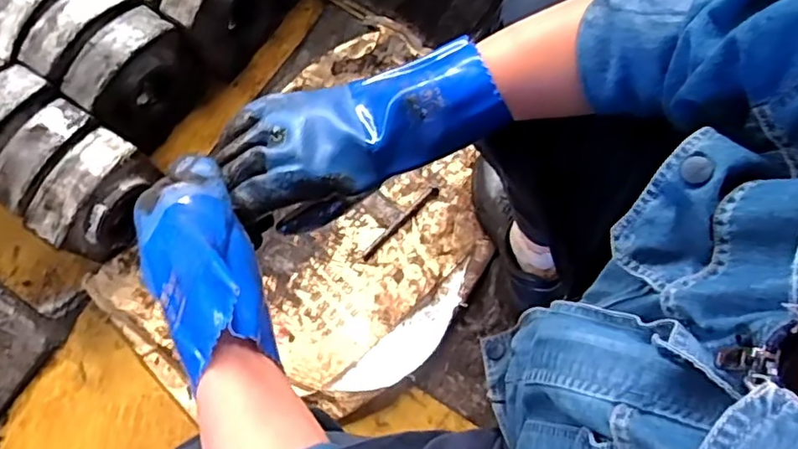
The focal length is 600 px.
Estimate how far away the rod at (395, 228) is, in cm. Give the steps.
Edges: (362, 258), (437, 187)
Real size ≈ 15.2 cm
Size in the image = √((437 − 362)² + (258 − 187)²) = 103 px
Depth = focal length × real size / size in the image = 600 × 15.2 / 103 = 88.5 cm
